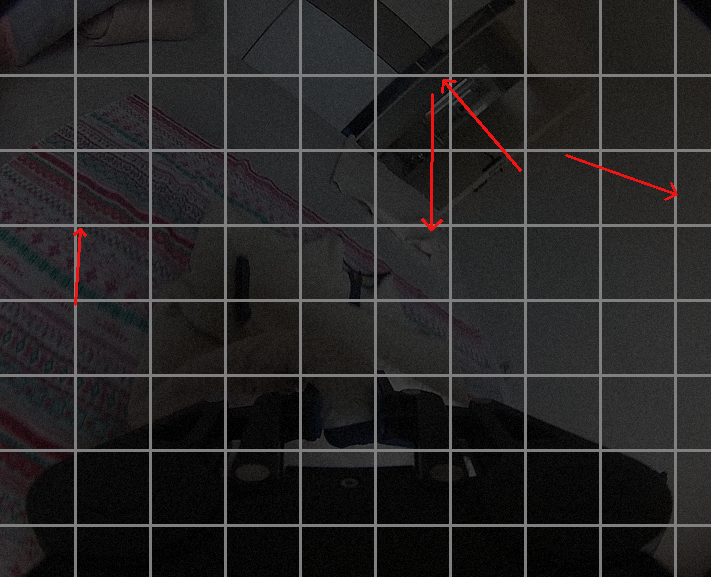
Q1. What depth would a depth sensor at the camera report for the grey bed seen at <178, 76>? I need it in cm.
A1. That's 64.8 cm.

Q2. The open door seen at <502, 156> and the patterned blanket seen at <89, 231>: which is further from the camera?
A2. That would be the open door.

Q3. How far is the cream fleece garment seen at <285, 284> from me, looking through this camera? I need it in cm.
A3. It's roughly 46.4 cm from the lens.

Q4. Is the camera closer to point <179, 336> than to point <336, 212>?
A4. Yep.

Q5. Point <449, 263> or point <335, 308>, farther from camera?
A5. Point <449, 263> is deeper.

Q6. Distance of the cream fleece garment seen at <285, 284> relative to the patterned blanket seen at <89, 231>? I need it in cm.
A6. ~27.8 cm

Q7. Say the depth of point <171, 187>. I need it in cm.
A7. It's roughly 42.7 cm from the lens.

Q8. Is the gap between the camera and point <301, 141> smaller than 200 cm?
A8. Yep.

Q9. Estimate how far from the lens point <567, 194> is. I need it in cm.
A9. Depth: 160.7 cm.

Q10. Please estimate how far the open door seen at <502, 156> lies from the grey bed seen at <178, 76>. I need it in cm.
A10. It's about 208.8 cm.

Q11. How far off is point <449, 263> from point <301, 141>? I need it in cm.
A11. About 72.3 cm, straight-line.

